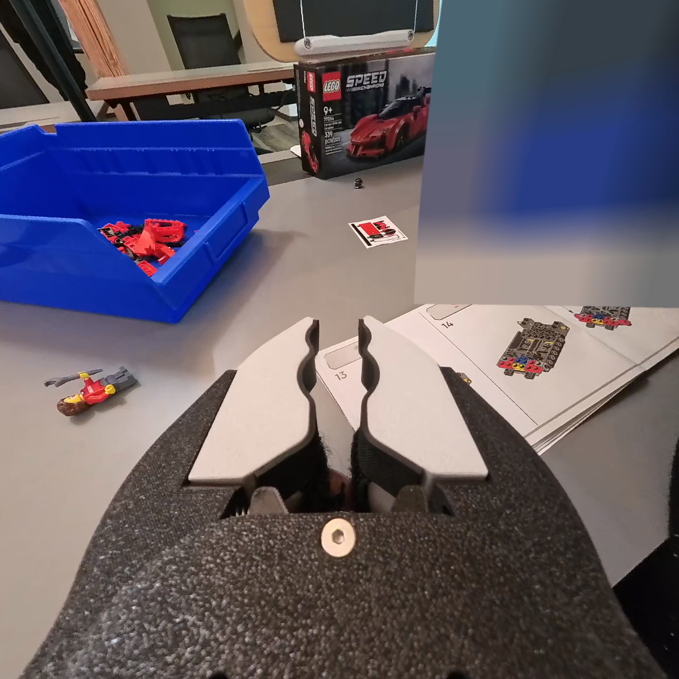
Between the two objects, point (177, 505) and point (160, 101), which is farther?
point (160, 101)

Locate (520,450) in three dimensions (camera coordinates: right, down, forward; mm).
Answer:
(43, 27, 68)

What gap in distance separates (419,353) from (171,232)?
1.132 ft

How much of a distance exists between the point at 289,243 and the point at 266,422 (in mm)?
303

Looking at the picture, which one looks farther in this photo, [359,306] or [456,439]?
[359,306]

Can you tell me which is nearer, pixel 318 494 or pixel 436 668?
pixel 436 668

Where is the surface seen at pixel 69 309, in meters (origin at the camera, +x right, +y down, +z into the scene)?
(-0.259, -0.028, 0.273)

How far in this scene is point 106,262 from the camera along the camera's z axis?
193 millimetres

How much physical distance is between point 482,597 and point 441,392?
0.159ft

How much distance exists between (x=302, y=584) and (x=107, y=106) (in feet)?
6.89

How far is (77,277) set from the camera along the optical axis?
21.6cm

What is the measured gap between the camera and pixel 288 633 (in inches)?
1.57

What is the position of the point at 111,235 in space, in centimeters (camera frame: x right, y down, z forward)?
(-27.4, -12.5, 34.2)

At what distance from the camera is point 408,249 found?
31.9cm

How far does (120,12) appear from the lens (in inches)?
139.53

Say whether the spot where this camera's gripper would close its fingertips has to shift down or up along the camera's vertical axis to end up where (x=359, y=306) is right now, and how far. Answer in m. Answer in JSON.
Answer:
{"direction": "up", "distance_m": 0.022}

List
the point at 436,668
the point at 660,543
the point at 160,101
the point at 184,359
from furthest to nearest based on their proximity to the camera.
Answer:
the point at 160,101
the point at 184,359
the point at 660,543
the point at 436,668

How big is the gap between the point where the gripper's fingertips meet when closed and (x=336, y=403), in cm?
6.9

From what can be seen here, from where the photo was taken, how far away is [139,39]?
12.271 ft

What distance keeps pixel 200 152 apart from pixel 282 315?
0.746 ft

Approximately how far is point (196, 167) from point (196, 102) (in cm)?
149.9

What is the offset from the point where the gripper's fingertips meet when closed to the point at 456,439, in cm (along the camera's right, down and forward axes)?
(2.9, 3.3, -7.3)

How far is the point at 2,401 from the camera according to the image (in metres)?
0.20

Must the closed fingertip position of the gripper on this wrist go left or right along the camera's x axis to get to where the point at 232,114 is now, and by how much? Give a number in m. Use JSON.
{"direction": "left", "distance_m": 0.669}

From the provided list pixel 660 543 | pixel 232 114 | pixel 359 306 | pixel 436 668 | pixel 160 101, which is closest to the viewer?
pixel 436 668

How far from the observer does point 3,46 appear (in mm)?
1848

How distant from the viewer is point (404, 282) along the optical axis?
27.7 centimetres
